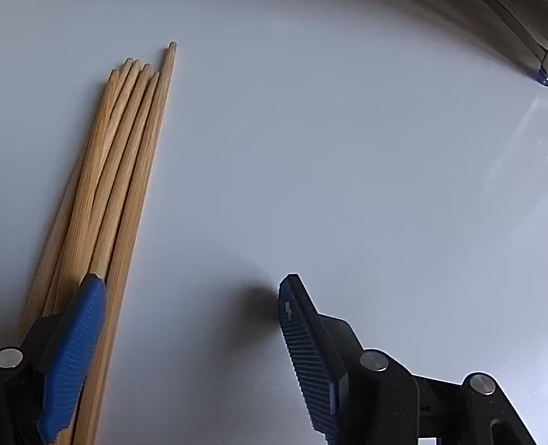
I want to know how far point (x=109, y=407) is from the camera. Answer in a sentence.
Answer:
It's about 4.2 inches away.
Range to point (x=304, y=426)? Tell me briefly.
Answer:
Looks like 4.3 inches.
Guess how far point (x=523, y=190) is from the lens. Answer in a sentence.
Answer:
I'd say 6.5 inches.
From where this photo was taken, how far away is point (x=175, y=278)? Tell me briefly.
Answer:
About 5.2 inches.
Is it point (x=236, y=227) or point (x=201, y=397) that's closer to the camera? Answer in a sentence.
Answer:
That's point (x=201, y=397).
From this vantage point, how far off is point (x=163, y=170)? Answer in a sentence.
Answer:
The depth is 6.1 inches.
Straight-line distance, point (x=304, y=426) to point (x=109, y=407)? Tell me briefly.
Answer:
Best guess: 2.4 inches.
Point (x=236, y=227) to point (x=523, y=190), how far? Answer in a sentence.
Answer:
My estimate is 5.6 inches.
